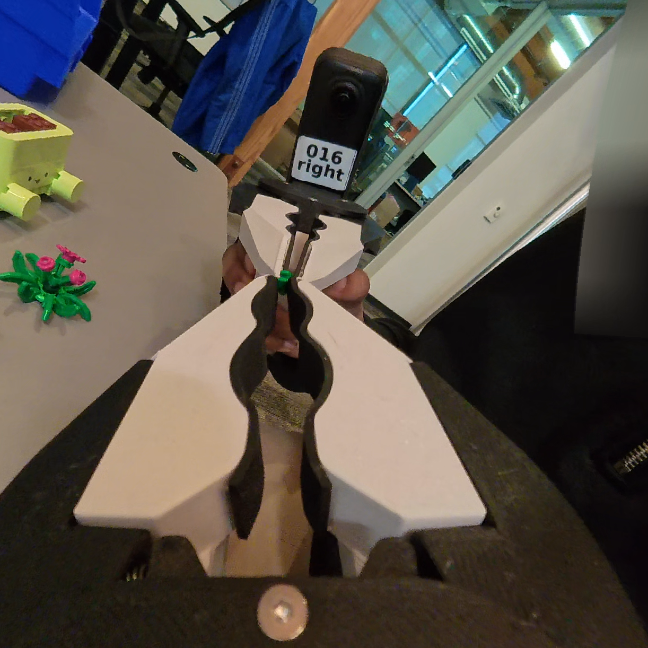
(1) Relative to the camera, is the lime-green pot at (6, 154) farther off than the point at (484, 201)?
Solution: no
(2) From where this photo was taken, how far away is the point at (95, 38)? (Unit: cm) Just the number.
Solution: 137.0
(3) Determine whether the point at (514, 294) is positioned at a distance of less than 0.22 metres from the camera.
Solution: no
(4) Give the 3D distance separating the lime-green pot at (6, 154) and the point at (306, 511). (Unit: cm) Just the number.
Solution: 25.8
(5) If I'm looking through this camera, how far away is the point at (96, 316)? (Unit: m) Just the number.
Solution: 0.226
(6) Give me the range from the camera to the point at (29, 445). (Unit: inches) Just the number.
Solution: 6.1
